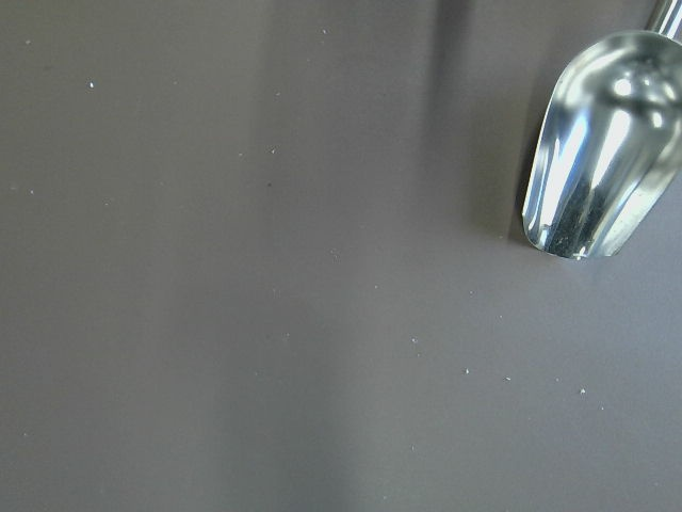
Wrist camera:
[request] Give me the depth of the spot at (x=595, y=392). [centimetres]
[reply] Somewhere near 34.3 centimetres.
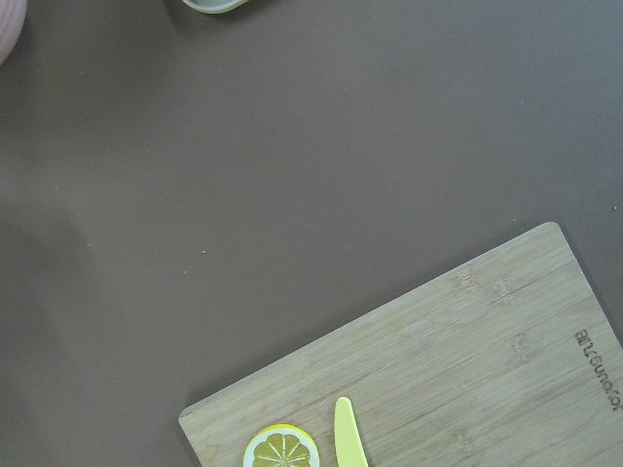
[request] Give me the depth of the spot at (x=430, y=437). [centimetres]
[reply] Somewhere near 34.6 centimetres.
